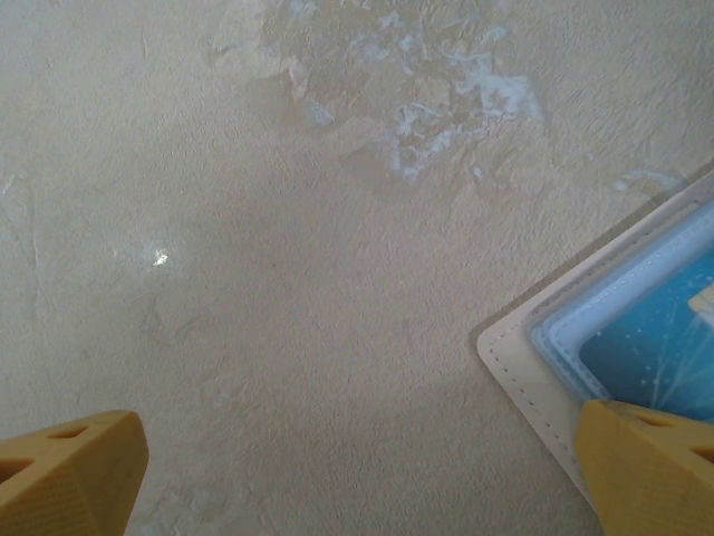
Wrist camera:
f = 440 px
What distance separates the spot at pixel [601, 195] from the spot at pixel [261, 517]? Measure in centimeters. 12.1
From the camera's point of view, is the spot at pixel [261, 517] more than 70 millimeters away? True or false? true
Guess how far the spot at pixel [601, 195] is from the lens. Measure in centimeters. 10.4
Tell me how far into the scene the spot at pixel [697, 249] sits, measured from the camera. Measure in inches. 3.6
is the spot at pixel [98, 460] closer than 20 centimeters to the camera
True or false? true
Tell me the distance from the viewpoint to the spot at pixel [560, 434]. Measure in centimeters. 9.9
